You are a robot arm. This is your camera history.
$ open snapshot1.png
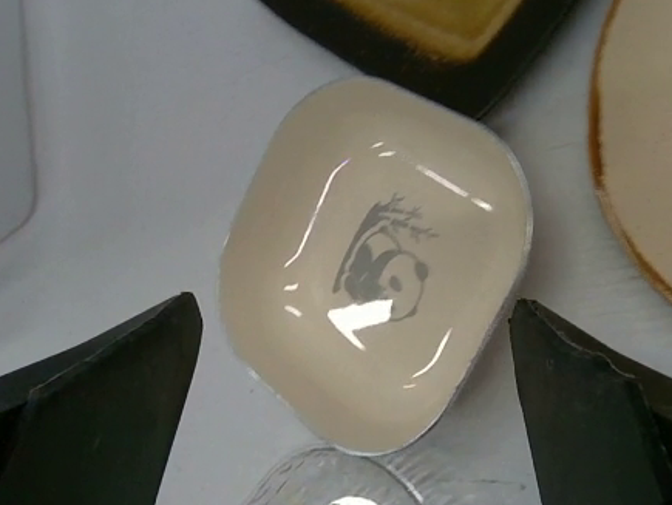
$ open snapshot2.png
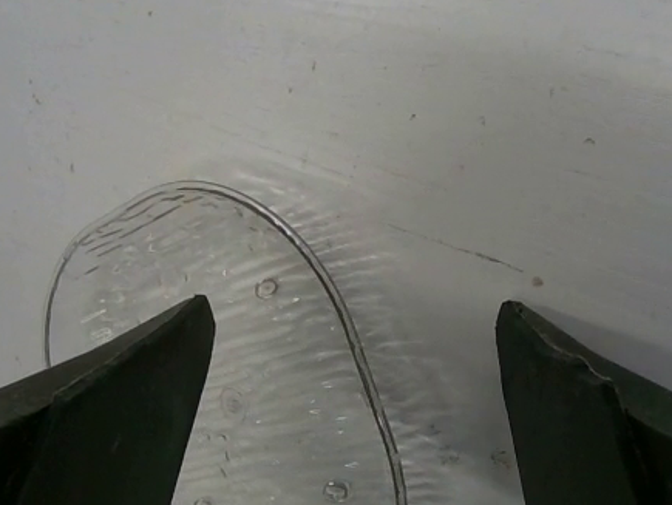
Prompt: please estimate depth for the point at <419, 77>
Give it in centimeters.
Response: 15.0

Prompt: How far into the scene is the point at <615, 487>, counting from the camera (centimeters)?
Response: 7.7

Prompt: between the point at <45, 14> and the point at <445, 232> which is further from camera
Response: point at <45, 14>

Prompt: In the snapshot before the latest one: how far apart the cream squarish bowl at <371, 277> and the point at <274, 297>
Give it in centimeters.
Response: 5.5

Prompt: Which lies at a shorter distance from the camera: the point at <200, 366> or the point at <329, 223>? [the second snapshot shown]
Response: point at <200, 366>

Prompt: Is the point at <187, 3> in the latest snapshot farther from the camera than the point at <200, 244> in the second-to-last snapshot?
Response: no

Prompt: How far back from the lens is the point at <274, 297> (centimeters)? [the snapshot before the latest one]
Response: 31.1

